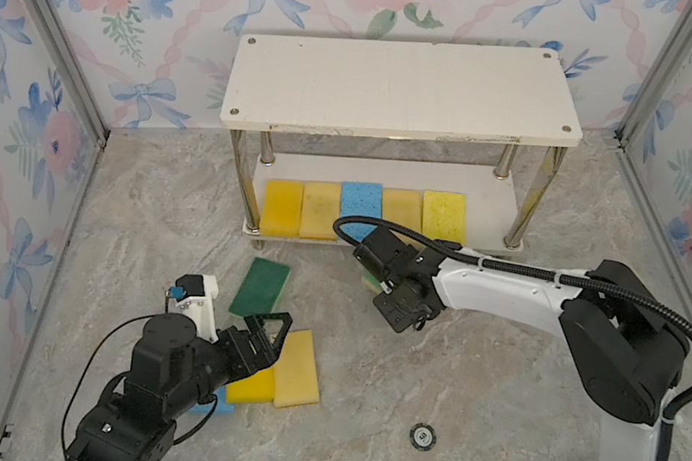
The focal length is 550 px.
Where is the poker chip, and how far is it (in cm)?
(421, 437), 83.0 cm
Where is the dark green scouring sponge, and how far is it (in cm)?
(264, 280), 98.0 cm
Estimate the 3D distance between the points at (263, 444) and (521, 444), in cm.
38.6
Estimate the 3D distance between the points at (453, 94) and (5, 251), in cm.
77.1
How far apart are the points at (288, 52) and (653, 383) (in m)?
0.64
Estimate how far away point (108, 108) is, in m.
1.22
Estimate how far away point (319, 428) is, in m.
0.84
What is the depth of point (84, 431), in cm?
55.3
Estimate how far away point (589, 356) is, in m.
0.51
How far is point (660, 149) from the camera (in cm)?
117.7
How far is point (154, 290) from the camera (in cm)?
98.7
